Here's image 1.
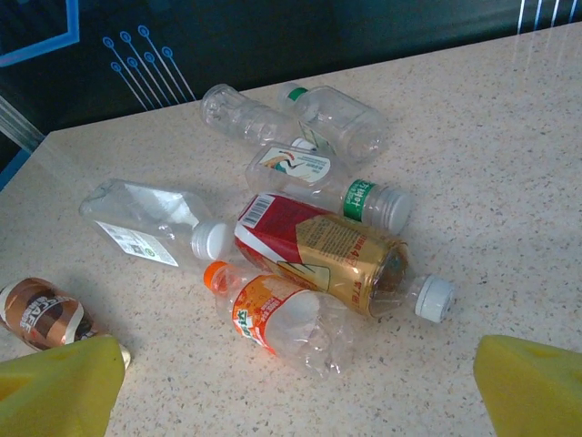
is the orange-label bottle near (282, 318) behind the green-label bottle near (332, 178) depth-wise Nope
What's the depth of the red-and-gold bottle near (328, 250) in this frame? Approximately 26.9 cm
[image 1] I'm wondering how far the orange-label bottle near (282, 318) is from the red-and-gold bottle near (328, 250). Approximately 6.0 cm
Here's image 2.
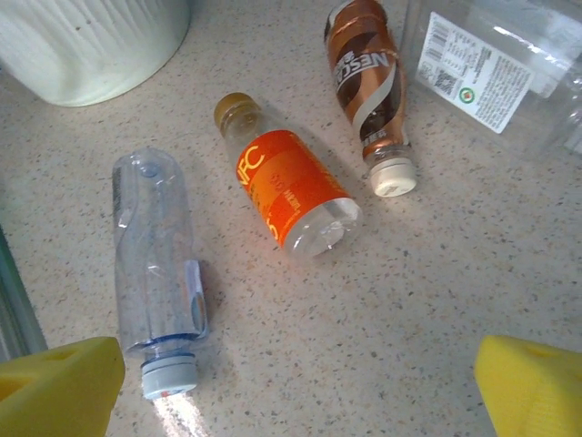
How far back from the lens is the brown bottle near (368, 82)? Approximately 26.4 cm
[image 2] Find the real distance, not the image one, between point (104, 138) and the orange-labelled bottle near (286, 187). Approximately 24.4 cm
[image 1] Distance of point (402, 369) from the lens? Approximately 26.1 cm
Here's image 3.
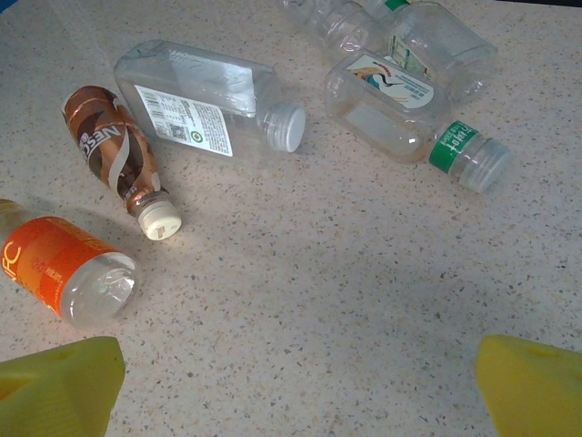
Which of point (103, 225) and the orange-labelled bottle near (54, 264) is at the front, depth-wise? The orange-labelled bottle near (54, 264)
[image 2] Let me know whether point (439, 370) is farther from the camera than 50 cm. Nope
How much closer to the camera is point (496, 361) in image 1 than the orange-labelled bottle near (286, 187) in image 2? 14.2 cm
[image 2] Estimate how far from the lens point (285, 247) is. Approximately 22.6 cm
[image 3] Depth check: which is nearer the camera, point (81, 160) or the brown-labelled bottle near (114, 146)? The brown-labelled bottle near (114, 146)
